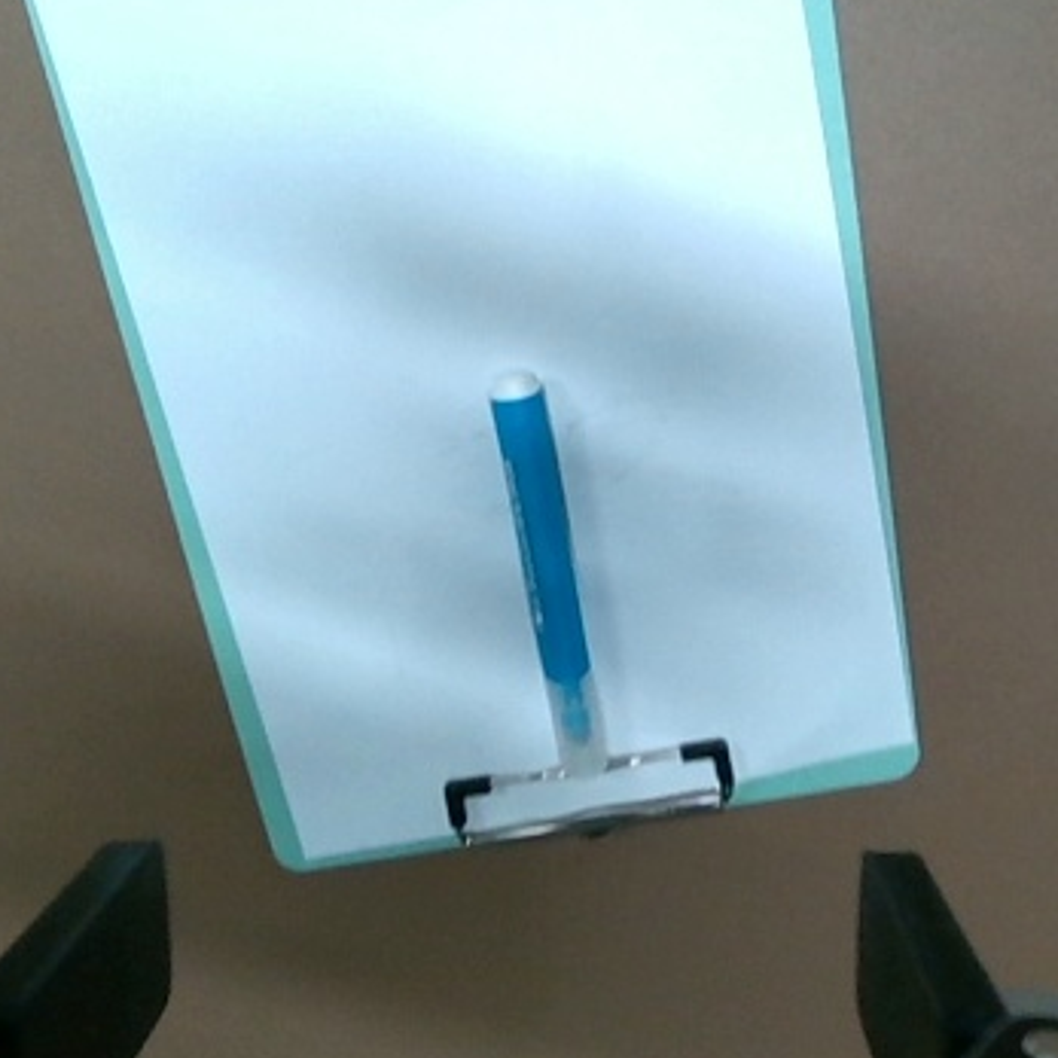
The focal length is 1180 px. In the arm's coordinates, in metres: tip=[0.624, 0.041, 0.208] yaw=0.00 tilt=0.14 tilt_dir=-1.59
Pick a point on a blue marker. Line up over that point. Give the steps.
Blue marker: at (522, 428)
Going straight down, the gripper lands at: (560, 483)
Offset right in the picture ≈ -0.010 m
Offset up in the picture ≈ 0.018 m
Picture right, in the arm's axes = (cos(yaw), sin(yaw)) = (cos(0.00), sin(0.00)) = (1.000, 0.000)
Picture up, in the arm's axes = (-sin(yaw), cos(yaw)) = (0.000, 1.000)
Move = offset right · picture right + offset up · picture up = -0.010 · (1.000, 0.000) + 0.018 · (0.000, 1.000) = (-0.010, 0.018) m
Goal = tip + move = (0.624, 0.041) + (-0.010, 0.018) = (0.614, 0.059) m
Length of the move = √((-0.010)² + 0.018²) = 0.021 m
Lined up already (within 0.02 m)? 0.021 ≥ 0.02, so no
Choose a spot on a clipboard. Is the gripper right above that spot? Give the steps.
Clipboard: at (434, 111)
Going straight down, the gripper lands at: (560, 483)
Offset right in the picture ≈ -0.033 m
Offset up in the picture ≈ 0.109 m
Picture right, in the arm's axes = (cos(yaw), sin(yaw)) = (cos(0.00), sin(0.00)) = (1.000, 0.000)
Picture up, in the arm's axes = (-sin(yaw), cos(yaw)) = (0.000, 1.000)
Move = offset right · picture right + offset up · picture up = -0.033 · (1.000, 0.000) + 0.109 · (0.000, 1.000) = (-0.033, 0.109) m
Goal = tip + move = (0.624, 0.041) + (-0.033, 0.109) = (0.591, 0.150) m
Length of the move = √((-0.033)² + 0.109²) = 0.114 m
Lined up (within 0.02 m)? 0.114 ≥ 0.02, so no
